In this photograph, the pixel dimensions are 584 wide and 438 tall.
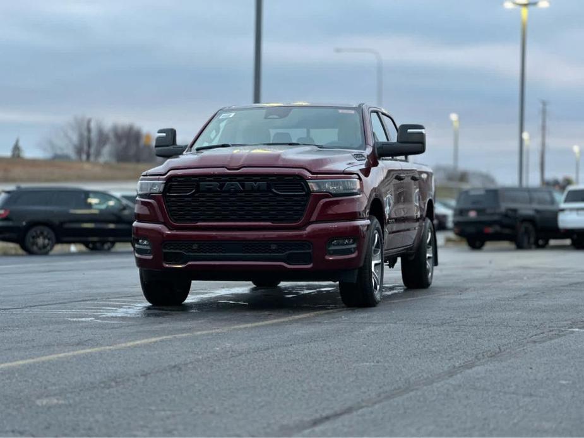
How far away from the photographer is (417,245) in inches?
528

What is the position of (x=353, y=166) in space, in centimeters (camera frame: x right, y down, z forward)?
(56, -48, 1048)

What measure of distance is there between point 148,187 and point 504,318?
3.42 m

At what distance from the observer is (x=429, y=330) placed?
9055 millimetres

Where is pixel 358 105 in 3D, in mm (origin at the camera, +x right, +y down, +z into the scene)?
(701, -1199, 12141)

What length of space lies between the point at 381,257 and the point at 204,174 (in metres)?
2.02

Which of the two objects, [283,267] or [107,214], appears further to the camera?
[107,214]

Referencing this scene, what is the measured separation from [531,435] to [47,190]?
23.7m

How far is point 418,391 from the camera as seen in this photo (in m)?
6.32

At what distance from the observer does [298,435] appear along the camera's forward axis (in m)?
5.25

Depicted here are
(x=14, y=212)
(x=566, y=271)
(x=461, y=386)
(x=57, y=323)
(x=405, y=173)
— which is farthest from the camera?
(x=14, y=212)

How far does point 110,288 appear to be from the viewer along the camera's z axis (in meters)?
13.7

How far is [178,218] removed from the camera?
10391 millimetres

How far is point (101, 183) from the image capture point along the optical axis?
254 ft

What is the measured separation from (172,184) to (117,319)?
1.34m

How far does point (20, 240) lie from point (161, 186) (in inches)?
678

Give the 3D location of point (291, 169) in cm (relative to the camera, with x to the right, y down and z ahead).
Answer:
(-1, -44, 1008)

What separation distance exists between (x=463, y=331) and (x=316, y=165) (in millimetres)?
2113

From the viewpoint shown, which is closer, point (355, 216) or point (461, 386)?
point (461, 386)

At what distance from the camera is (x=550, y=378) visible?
22.4 ft

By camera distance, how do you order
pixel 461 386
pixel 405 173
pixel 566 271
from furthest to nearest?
pixel 566 271 > pixel 405 173 > pixel 461 386

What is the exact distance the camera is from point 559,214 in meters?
32.5

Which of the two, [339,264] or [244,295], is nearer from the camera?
[339,264]
